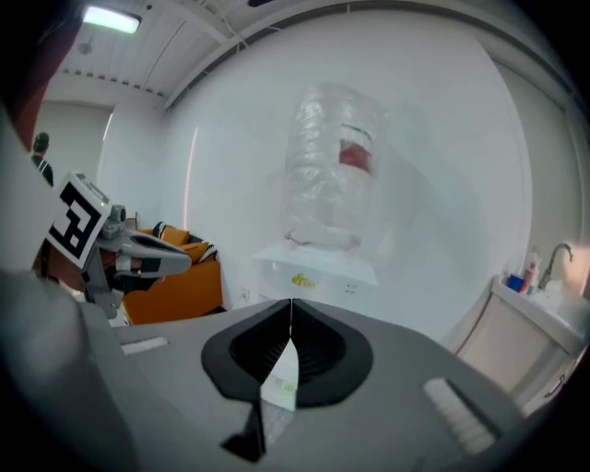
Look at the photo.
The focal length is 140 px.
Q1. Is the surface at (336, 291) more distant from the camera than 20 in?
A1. no

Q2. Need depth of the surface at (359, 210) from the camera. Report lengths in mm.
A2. The surface at (359, 210) sits about 332 mm away.

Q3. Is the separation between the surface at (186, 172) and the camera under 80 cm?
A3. no

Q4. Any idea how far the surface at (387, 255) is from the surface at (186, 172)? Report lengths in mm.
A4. About 1793 mm apart.

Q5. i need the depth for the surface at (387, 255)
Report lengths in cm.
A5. The depth is 49.3 cm.

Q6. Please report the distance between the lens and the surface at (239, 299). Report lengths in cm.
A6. Depth: 92.6 cm.

